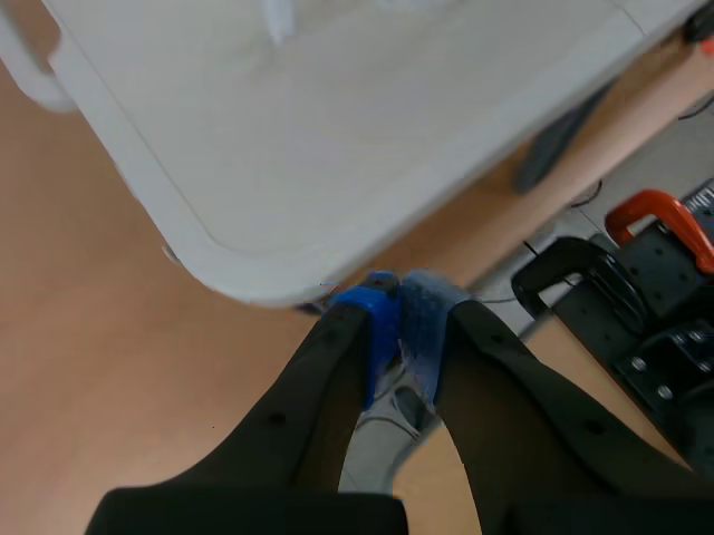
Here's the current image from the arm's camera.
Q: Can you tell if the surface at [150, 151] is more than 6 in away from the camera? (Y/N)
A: Y.
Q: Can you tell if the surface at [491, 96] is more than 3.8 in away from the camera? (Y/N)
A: Y.
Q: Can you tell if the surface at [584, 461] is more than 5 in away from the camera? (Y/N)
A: N.
